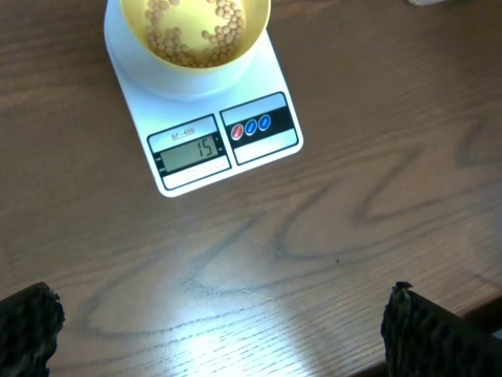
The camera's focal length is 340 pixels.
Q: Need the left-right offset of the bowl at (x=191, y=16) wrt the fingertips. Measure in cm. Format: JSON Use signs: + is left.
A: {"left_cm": 3.0}
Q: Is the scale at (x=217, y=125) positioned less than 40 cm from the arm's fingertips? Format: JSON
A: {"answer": true}
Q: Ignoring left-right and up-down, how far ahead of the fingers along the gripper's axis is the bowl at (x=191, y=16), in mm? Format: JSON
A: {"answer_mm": 271}
